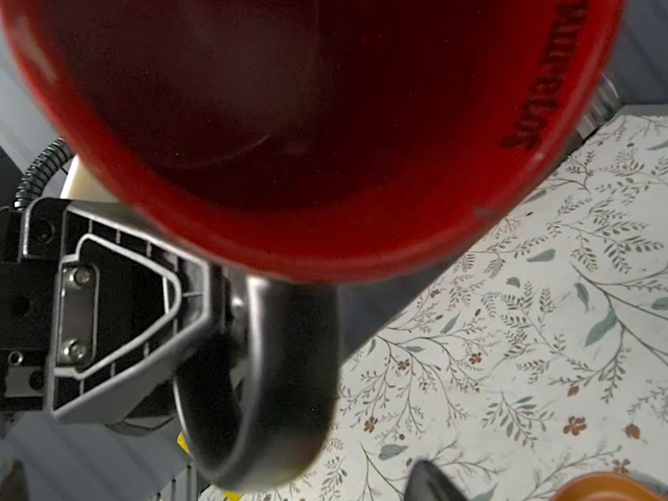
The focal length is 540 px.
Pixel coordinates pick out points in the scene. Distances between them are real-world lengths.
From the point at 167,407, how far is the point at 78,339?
0.034m

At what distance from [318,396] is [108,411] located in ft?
0.272

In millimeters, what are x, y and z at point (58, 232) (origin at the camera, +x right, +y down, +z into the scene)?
(-91, -5, 164)

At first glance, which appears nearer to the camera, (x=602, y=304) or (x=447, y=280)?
(x=602, y=304)

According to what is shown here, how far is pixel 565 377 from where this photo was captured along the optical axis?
511mm

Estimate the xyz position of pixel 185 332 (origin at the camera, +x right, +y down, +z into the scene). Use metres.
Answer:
(-0.036, 0.018, 0.127)

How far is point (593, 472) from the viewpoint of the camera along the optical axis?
1.383 ft

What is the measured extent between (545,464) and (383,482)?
14.9 centimetres

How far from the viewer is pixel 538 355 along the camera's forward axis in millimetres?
545

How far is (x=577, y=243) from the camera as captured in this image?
62.2 centimetres

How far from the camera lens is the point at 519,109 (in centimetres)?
9.8

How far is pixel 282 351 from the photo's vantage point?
0.096m

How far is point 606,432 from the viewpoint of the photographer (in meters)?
0.454

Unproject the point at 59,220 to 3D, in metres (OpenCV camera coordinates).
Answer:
(-0.091, -0.009, 0.164)

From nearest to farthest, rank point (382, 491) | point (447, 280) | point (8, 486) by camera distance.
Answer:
point (8, 486)
point (382, 491)
point (447, 280)

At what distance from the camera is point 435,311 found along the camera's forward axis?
2.275 ft

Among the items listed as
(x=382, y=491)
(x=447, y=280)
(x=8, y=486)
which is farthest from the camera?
(x=447, y=280)

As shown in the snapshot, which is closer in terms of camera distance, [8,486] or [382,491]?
[8,486]

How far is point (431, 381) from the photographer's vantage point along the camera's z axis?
1.995ft

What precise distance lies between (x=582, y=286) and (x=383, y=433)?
232 mm

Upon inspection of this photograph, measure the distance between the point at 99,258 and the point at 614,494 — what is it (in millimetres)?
380
